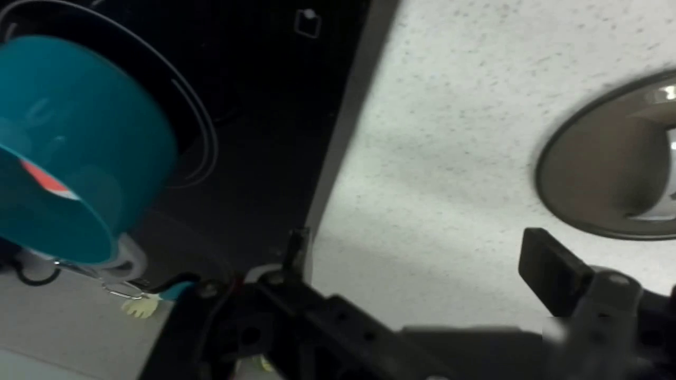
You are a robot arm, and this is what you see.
Is point (360, 195) or is point (385, 72) the farther one from the camera? Tell me briefly.
=> Point (360, 195).
Is point (152, 247) or is point (546, 47) the farther one from the camera? Tell me briefly.
=> Point (152, 247).
Is point (340, 133) or is point (49, 108) the farther one from the camera? Tell me briefly.
=> Point (340, 133).
Point (88, 142) — depth, in centimetres? Tell me briefly.
=> Point (88, 142) sits about 18.5 centimetres away.
Not the pixel distance, the real one: how far is point (340, 133) from point (360, 195), in centimetres? Tell me briefly.
=> Somewhere around 5.7 centimetres.
